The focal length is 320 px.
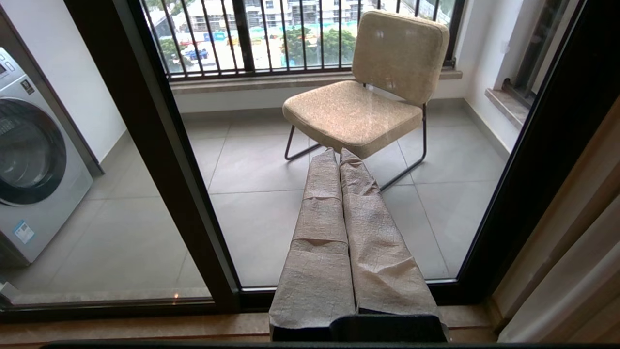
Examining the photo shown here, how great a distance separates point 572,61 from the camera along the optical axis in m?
0.591

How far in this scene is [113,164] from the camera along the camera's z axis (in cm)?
195.6

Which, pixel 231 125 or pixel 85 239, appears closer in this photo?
pixel 85 239

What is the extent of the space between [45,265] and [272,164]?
46.69 inches

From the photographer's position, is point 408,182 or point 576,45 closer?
point 576,45

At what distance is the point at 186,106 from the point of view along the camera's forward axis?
2.203 meters

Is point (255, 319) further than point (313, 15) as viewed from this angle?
No

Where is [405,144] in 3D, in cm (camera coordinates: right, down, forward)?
(55.6, -22.2, 188.2)

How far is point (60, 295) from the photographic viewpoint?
1.340 metres

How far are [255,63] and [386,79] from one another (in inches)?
37.47

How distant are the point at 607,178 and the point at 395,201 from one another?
39.19 inches

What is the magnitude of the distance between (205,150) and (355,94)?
0.988 metres

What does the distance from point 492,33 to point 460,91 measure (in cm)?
40.2

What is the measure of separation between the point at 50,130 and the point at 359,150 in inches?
57.29

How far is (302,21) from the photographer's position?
1951 mm

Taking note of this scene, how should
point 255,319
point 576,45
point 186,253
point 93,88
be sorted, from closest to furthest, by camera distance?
1. point 576,45
2. point 255,319
3. point 186,253
4. point 93,88

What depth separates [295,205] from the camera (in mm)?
1605

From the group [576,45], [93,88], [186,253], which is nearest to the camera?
[576,45]

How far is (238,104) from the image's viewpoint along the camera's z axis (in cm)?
218.8

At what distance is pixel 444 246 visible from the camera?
137.8 cm

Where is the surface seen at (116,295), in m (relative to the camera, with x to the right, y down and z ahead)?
(-0.815, 0.473, 1.317)

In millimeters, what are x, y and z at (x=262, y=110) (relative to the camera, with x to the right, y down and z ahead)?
(-341, -495, 2218)

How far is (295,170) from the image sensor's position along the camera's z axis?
5.872 feet
